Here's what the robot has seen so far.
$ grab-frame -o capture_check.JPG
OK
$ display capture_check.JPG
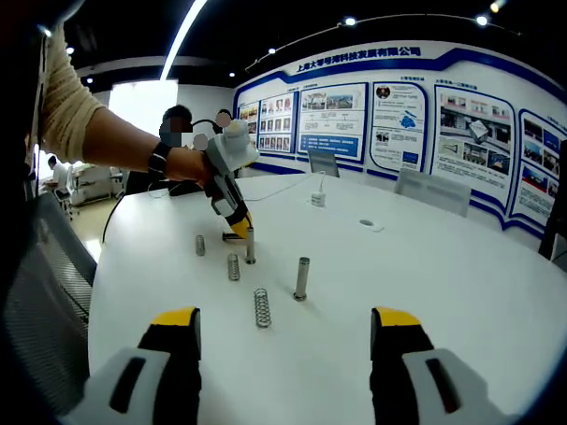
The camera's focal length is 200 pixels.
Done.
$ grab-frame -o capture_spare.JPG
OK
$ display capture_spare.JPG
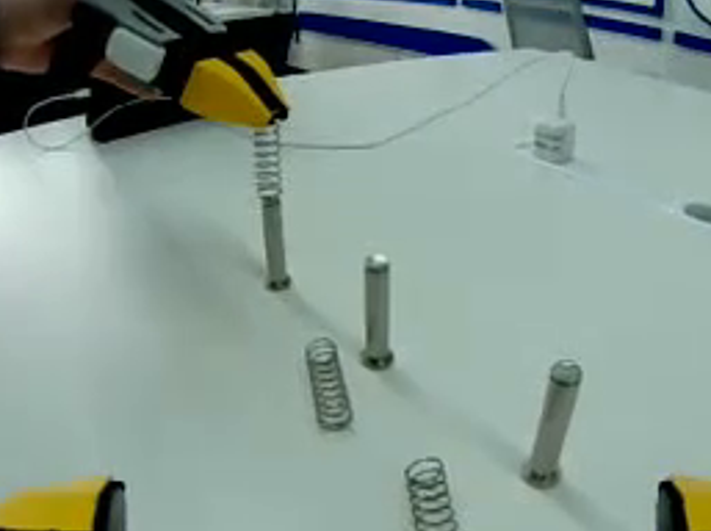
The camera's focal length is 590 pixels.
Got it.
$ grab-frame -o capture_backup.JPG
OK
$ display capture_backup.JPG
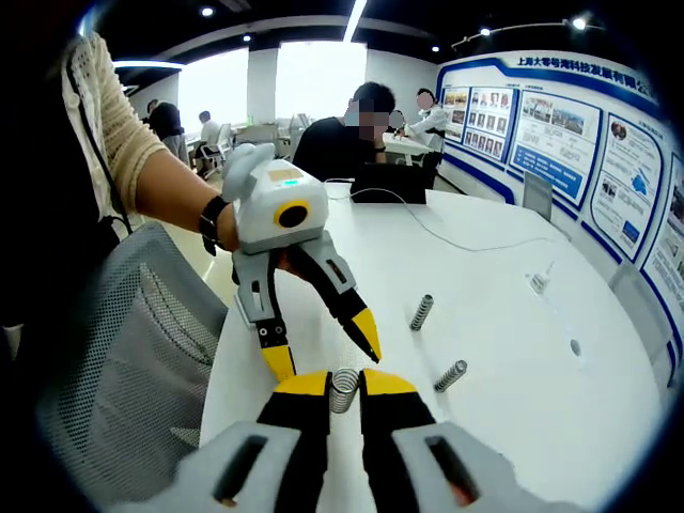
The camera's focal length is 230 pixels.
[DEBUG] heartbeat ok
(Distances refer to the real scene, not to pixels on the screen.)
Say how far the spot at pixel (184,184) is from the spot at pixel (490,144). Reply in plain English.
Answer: Around 3.325 metres.
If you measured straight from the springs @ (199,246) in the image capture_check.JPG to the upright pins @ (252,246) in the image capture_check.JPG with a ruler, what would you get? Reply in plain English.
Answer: Looks like 0.097 metres.
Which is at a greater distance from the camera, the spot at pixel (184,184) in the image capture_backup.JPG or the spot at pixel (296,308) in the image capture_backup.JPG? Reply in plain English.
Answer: The spot at pixel (296,308) in the image capture_backup.JPG.
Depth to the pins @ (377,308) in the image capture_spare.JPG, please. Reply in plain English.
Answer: Roughly 0.273 metres from the viewpoint.
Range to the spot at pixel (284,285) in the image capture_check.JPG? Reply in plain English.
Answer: The camera is 0.251 metres from the spot at pixel (284,285) in the image capture_check.JPG.
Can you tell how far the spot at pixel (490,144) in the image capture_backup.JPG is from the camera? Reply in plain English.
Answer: Somewhere near 2.262 metres.
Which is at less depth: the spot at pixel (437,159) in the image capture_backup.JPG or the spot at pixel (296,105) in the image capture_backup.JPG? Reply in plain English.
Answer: The spot at pixel (437,159) in the image capture_backup.JPG, I think.
